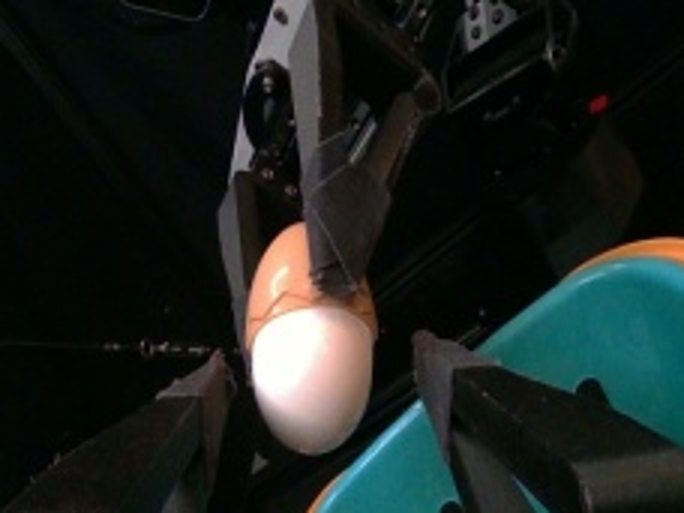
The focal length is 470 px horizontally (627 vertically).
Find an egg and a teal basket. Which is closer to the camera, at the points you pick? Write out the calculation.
Egg: pixel (310, 349), depth ≈ 14.6 cm
Teal basket: pixel (628, 325), depth ≈ 24.4 cm
Compare the depths: 14.6 < 24.4
Closer: egg
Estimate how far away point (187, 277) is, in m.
0.743
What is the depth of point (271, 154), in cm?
23.2
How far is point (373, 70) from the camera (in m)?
0.190
